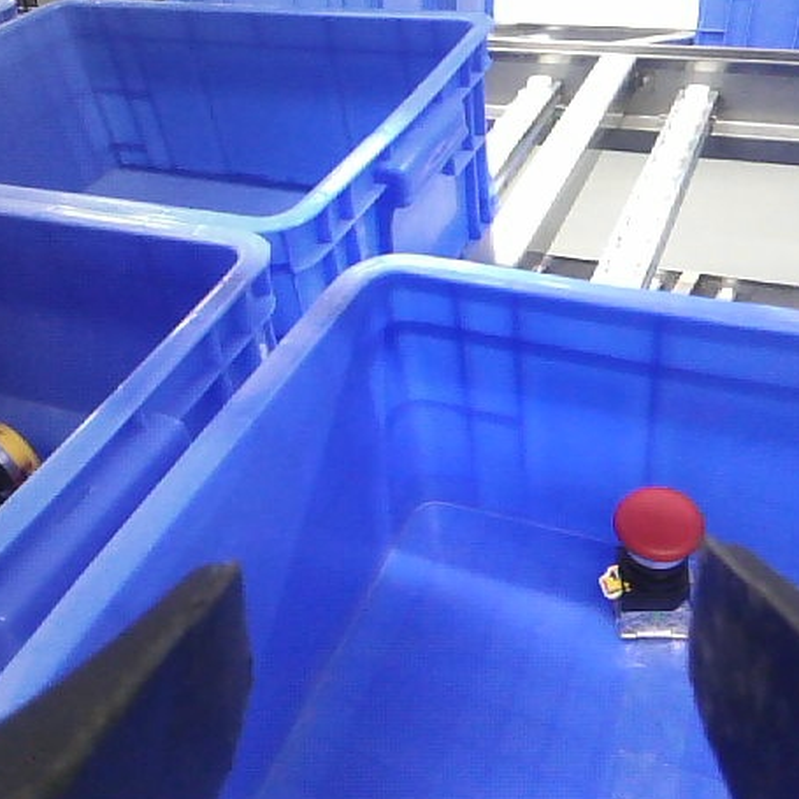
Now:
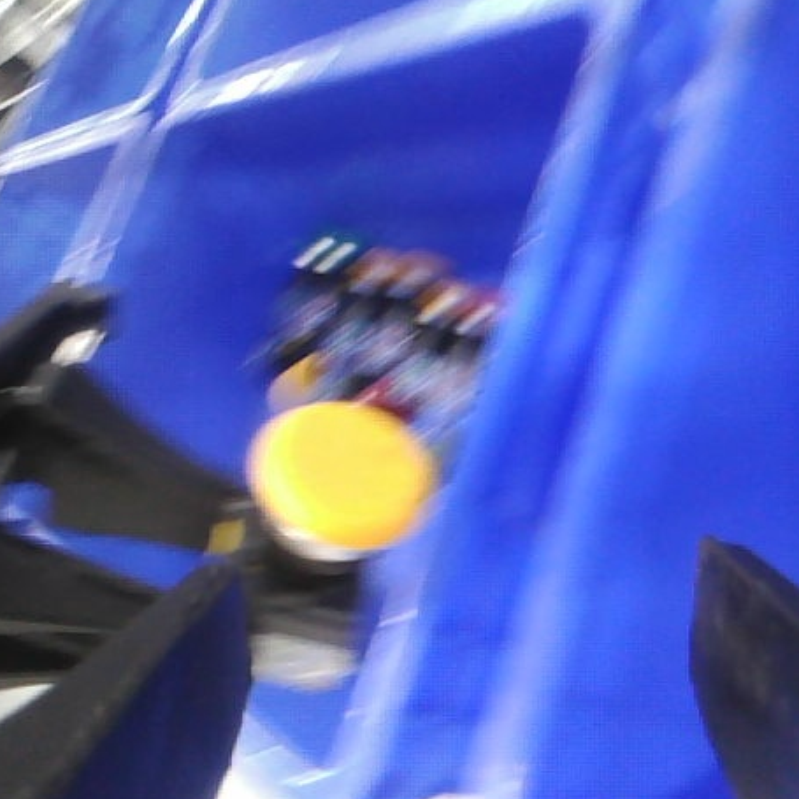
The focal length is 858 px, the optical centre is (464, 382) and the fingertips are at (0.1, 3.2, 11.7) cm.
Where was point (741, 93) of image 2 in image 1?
[308, 354]
